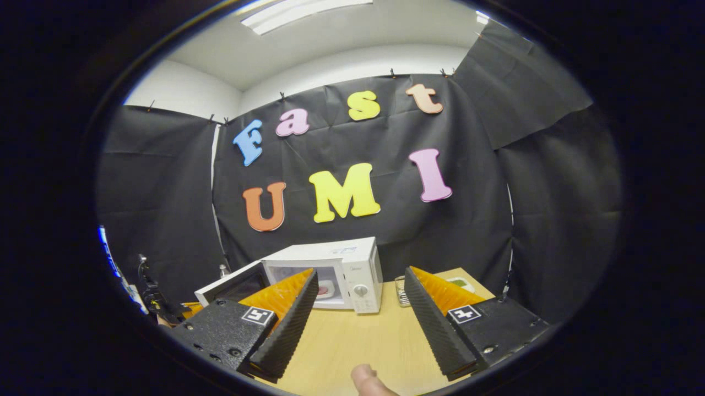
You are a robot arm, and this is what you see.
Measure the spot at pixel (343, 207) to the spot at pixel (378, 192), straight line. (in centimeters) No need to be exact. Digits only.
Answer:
19
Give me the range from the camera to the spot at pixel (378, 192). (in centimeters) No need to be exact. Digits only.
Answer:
87
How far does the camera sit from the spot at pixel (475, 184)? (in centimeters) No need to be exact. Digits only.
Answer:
75
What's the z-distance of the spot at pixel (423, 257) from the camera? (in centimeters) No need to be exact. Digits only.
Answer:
79
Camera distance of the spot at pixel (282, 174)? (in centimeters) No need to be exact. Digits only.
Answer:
94
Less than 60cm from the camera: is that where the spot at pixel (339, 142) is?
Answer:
no
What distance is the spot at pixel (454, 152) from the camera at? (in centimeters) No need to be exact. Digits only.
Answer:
79
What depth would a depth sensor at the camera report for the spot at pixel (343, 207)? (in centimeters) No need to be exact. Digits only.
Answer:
89
